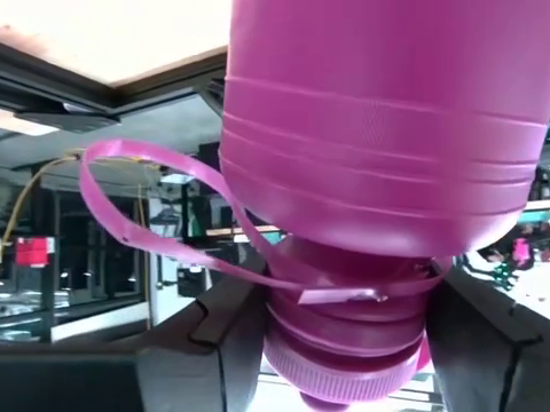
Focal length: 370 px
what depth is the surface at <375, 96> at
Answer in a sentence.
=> By my estimate, the surface at <375, 96> is 7.1 centimeters from the camera.
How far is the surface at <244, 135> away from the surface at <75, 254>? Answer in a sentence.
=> As the crow flies, the surface at <244, 135> to the surface at <75, 254> is 517.1 centimeters.
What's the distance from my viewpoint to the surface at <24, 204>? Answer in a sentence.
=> The distance from the camera to the surface at <24, 204> is 396.4 centimeters.
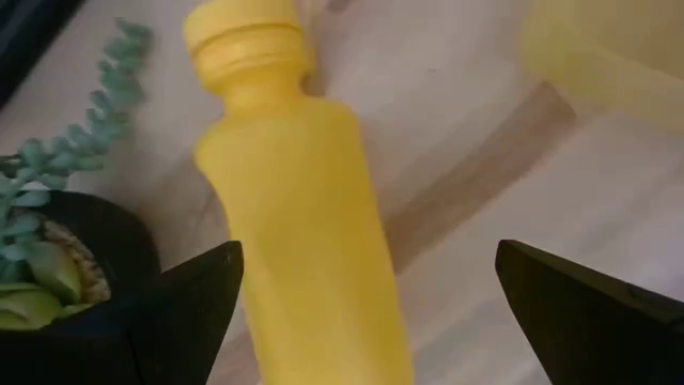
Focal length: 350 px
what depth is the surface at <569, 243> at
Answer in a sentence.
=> By my estimate, the surface at <569, 243> is 18.2 centimeters from the camera.
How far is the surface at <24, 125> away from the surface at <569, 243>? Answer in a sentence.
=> As the crow flies, the surface at <24, 125> to the surface at <569, 243> is 31.2 centimeters.
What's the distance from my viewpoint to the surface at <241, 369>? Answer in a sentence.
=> The distance from the camera to the surface at <241, 369> is 21.6 centimeters.
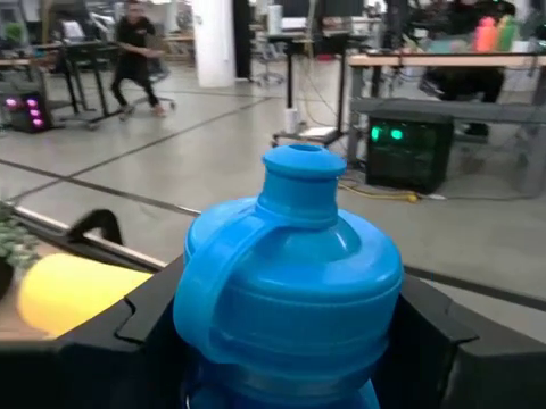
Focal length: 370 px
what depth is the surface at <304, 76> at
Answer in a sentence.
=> By my estimate, the surface at <304, 76> is 383.5 centimeters from the camera.
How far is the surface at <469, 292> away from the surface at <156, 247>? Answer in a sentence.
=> As the crow flies, the surface at <469, 292> to the surface at <156, 247> is 154.4 centimeters.
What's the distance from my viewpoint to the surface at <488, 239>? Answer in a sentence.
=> The distance from the camera to the surface at <488, 239> is 208.5 centimeters.
